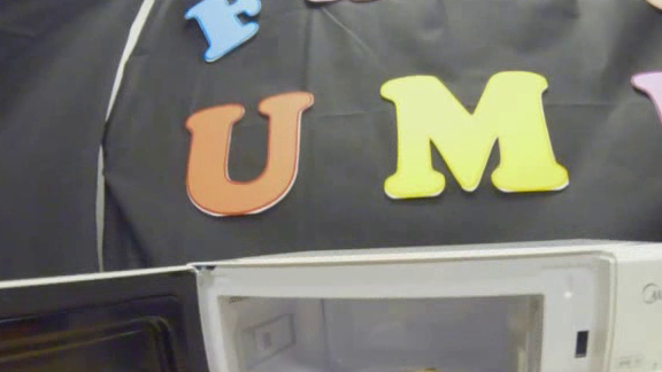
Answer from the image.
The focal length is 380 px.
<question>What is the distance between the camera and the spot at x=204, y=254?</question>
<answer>0.730 meters</answer>
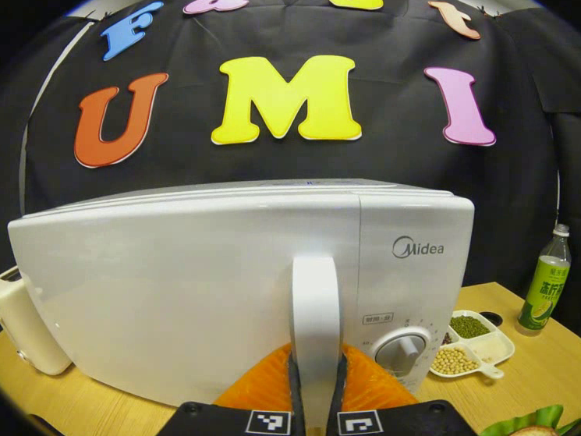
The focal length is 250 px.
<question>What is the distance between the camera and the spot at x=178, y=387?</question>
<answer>0.147 meters</answer>
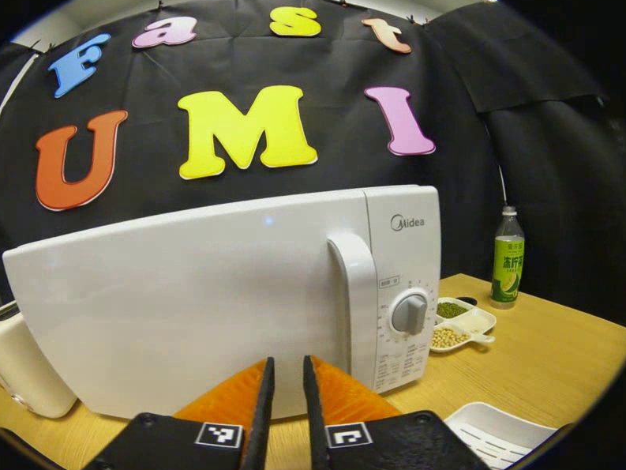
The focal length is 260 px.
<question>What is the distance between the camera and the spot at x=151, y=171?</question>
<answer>0.495 meters</answer>
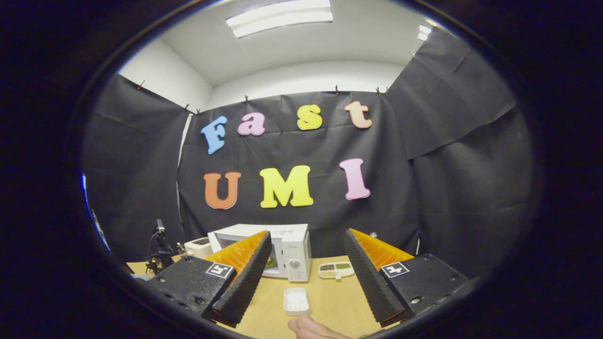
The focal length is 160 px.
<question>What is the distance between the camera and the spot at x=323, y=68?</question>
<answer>1.587 meters</answer>
